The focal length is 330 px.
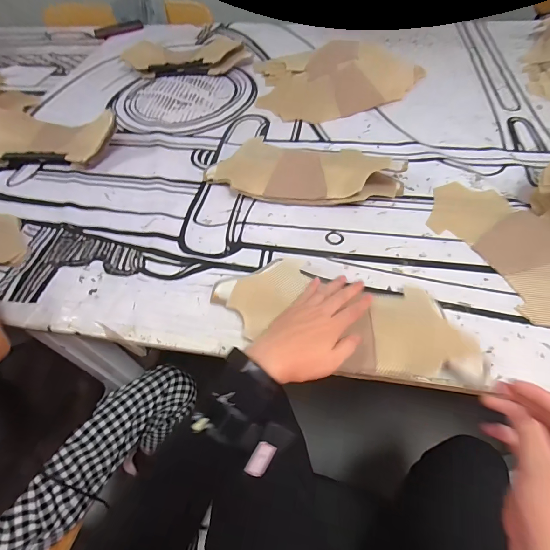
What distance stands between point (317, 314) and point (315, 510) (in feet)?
1.352

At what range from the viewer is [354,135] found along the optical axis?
70.6cm

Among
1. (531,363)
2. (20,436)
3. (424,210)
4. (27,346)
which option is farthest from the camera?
(27,346)

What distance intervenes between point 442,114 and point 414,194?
265 mm

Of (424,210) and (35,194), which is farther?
(35,194)

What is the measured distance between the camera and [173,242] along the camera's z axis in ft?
1.871

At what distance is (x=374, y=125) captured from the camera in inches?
28.33

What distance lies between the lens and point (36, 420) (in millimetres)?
752

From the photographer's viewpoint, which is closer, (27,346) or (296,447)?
(296,447)

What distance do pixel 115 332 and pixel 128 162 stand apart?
1.330 feet

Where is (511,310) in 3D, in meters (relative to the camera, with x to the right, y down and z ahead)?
(0.327, 0.049, 0.458)

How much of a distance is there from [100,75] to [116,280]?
2.514 feet

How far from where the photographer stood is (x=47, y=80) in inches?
38.98

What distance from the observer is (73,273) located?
54.5 cm

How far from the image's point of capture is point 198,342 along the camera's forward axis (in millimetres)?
459

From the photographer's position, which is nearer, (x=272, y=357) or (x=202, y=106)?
(x=272, y=357)

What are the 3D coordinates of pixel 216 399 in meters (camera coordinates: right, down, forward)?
(-0.061, 0.130, 0.346)

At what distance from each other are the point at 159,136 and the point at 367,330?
623 millimetres

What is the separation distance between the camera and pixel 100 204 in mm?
644

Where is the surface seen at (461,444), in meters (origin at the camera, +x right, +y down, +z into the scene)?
(0.332, 0.302, 0.589)

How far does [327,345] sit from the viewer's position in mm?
393

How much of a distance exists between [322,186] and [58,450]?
2.247 feet

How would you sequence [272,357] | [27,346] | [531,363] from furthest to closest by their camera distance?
1. [27,346]
2. [531,363]
3. [272,357]
